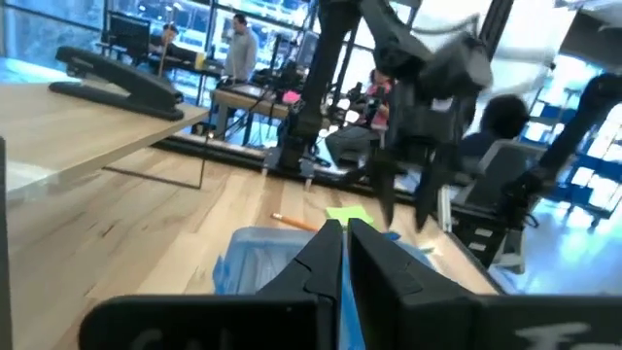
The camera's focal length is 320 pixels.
[request] How far away from the viewer does the surface at column 101, row 44 sit, in centimeters? Reply in plain English.
[reply] The camera is 366.0 centimeters from the surface at column 101, row 44.
[request] need distance the surface at column 369, row 294 to the surface at column 410, row 165
(Unit: centimeters) Reply in plain English.
[reply] About 33.7 centimeters.
[request] What's the distance from my viewpoint to the surface at column 410, row 165, in centimeters? Reply in plain English.
[reply] Estimated at 39.4 centimeters.
